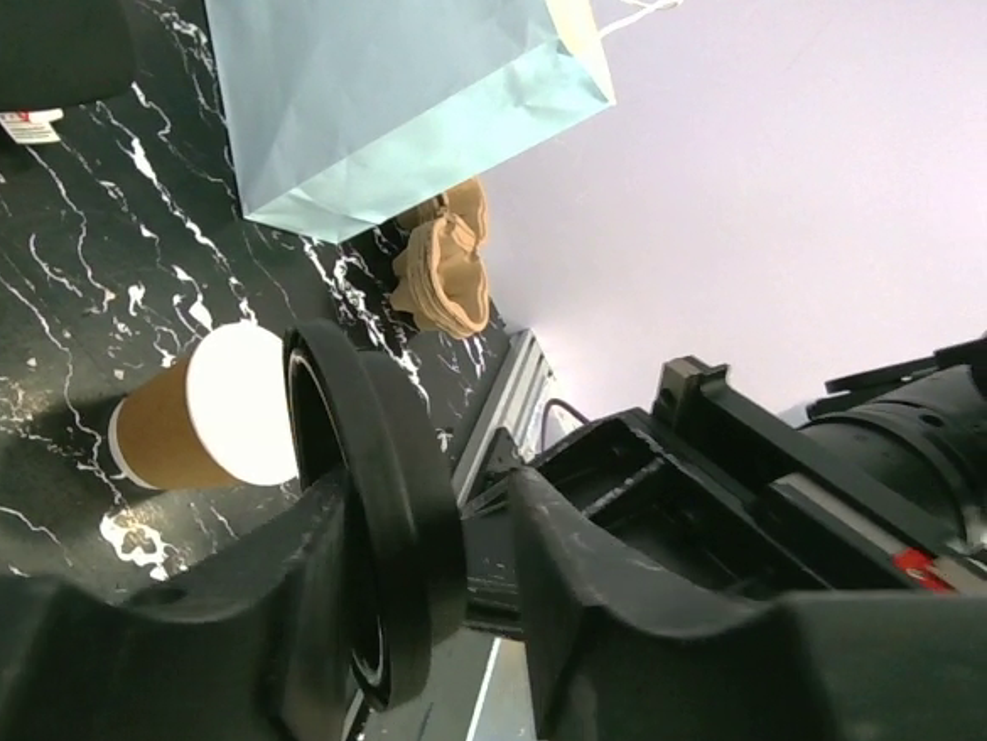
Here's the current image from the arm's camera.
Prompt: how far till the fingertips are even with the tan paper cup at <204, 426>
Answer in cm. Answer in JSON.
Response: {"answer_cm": 10.9}

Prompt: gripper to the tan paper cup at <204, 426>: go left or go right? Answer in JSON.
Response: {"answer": "left"}

